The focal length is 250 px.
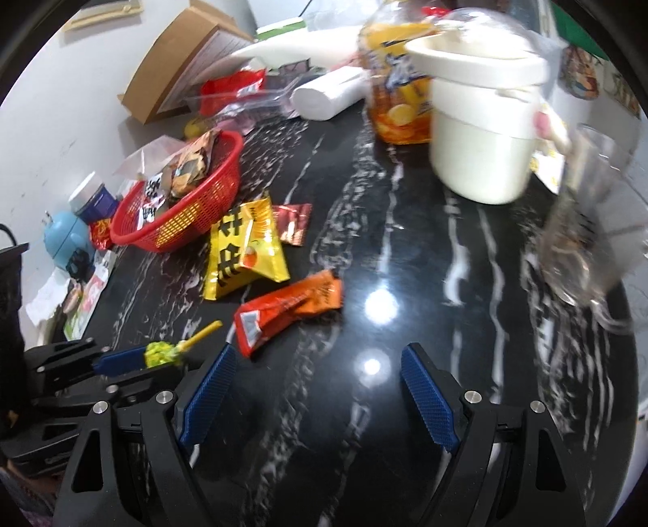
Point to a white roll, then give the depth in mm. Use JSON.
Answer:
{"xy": [324, 97], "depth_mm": 288}

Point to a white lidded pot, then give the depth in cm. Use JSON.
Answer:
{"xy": [482, 134], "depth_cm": 12.2}

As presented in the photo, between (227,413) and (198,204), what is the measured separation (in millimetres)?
165

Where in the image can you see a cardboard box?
(182, 61)

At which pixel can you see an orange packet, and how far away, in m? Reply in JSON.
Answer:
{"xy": [292, 310], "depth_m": 0.151}

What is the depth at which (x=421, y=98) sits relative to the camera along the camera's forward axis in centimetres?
19.1

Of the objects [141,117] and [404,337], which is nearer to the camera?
[404,337]

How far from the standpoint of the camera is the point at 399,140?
0.240 metres

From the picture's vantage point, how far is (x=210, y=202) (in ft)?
0.658

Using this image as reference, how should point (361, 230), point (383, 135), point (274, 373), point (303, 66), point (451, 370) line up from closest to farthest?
point (451, 370) < point (274, 373) < point (361, 230) < point (383, 135) < point (303, 66)

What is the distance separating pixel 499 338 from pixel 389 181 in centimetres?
16.6

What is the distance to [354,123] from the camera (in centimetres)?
30.2

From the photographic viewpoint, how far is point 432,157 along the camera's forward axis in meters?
0.193

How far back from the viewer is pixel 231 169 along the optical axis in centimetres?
20.9

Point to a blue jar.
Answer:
(67,235)

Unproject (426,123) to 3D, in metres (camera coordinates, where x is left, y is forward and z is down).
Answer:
(-0.117, 0.216, -0.167)

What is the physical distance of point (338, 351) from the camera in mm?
145

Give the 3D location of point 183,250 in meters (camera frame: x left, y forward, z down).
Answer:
(0.141, 0.232, -0.028)

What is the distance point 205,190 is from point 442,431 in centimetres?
21.4

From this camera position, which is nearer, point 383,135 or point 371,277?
point 371,277

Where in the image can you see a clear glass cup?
(591, 239)

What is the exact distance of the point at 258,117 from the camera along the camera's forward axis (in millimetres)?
354

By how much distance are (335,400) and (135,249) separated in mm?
302
